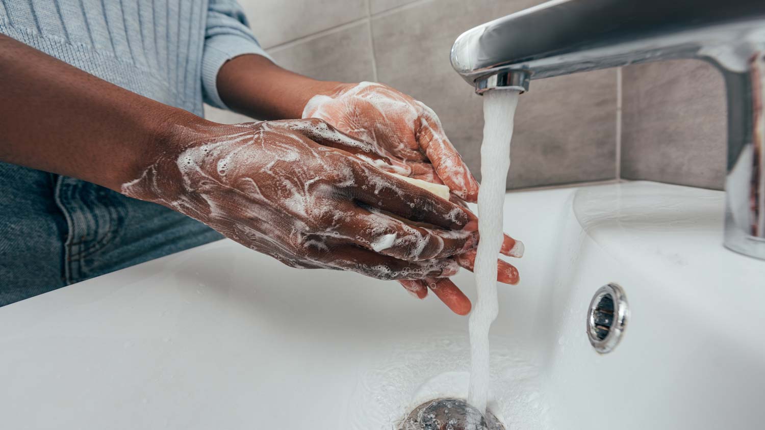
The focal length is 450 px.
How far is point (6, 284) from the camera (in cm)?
27.1
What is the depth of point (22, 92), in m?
0.198
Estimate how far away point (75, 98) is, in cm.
20.4
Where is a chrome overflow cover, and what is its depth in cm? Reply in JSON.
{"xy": [607, 318], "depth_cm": 18.6}
